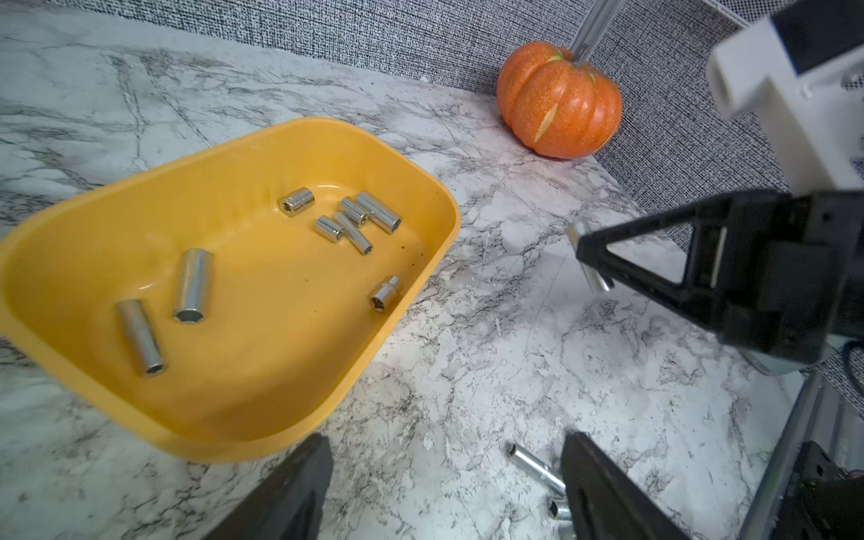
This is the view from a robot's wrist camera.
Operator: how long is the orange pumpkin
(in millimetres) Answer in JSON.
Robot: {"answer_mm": 202}
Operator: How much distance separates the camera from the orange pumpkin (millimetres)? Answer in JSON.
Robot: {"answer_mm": 452}
